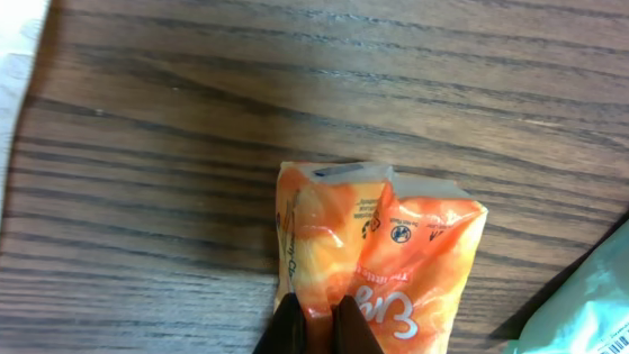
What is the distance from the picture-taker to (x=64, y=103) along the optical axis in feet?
0.295

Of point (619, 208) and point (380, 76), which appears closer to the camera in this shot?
point (380, 76)

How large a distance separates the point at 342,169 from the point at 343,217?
1.9 cm

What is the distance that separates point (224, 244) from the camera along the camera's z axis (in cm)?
10.4

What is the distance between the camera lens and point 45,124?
9.0cm

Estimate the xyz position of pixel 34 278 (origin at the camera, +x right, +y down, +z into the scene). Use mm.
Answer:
(-75, 27, 99)

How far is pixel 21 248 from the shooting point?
0.317 feet

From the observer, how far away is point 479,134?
106 millimetres

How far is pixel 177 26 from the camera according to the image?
0.292ft

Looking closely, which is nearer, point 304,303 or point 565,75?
point 304,303

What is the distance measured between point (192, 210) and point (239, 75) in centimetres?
3.8

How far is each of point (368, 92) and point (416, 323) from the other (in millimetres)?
63

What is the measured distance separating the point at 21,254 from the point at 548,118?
6.02 inches

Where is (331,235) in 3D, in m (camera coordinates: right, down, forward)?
(0.004, 0.013, 0.081)

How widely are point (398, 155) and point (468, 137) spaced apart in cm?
2.2

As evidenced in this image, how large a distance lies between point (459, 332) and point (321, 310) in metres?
0.066

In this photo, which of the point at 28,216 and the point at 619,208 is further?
the point at 619,208

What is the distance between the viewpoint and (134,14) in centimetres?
8.7

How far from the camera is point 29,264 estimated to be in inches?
3.85

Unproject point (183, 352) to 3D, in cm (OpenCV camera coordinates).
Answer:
(-3.9, 5.3, 11.0)

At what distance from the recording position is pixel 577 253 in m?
0.121
